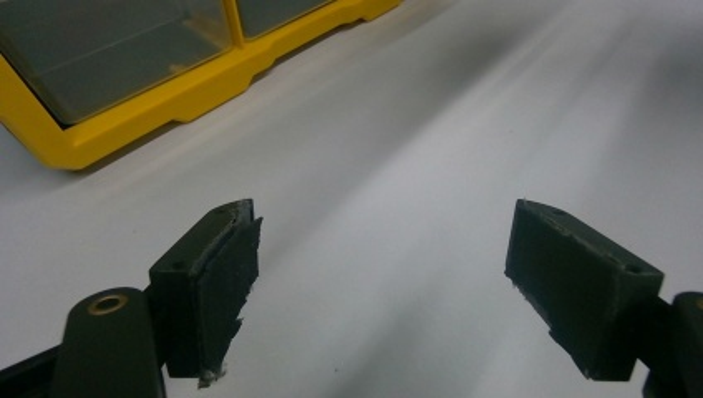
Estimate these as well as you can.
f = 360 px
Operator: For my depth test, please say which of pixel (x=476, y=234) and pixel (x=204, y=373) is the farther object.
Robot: Pixel (x=476, y=234).
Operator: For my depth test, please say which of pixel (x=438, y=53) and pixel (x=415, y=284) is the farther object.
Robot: Pixel (x=438, y=53).
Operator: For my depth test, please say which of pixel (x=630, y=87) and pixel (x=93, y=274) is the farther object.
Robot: Pixel (x=630, y=87).
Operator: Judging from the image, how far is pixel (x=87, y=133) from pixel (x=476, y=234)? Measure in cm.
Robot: Approx. 22.2 cm.
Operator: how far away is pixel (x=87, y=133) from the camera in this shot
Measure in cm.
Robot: Approx. 20.0 cm.
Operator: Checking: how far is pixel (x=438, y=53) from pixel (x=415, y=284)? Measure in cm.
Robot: Approx. 20.7 cm.
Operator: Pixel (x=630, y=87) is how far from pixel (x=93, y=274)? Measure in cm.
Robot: Approx. 37.7 cm.
